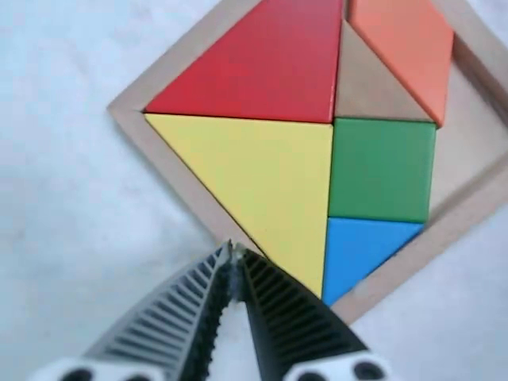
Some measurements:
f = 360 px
Would the green square go between two walls 2 cm apart? Answer: no
